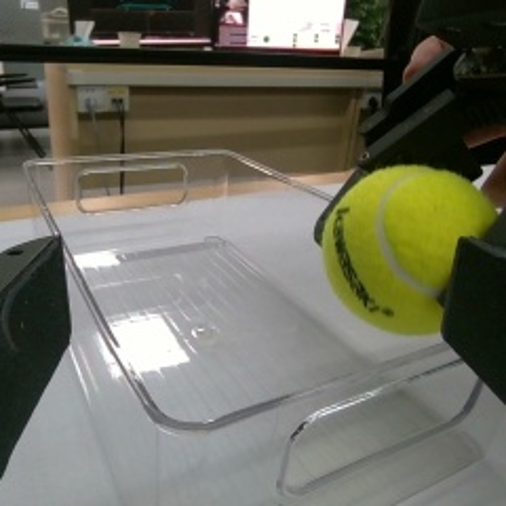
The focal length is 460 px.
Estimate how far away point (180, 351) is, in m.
0.26
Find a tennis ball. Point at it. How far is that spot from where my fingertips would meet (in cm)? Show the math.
Where the fingertips would meet: pixel (247, 283), depth ≈ 11.4 cm
Tennis ball: pixel (412, 207), depth ≈ 15.9 cm
Ahead = object depth - fingertip depth = 15.9 - 11.4 = 4.5 cm
Right of the fingertips ≈ 6.1 cm
Down from the fingertips ≈ -2.3 cm
Straight-line distance = √(ahead² + right² + down²) = √(4.5² + 6.1² + (-2.3)²) = 7.9 cm
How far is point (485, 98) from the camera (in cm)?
19.0
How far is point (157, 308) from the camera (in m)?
0.30
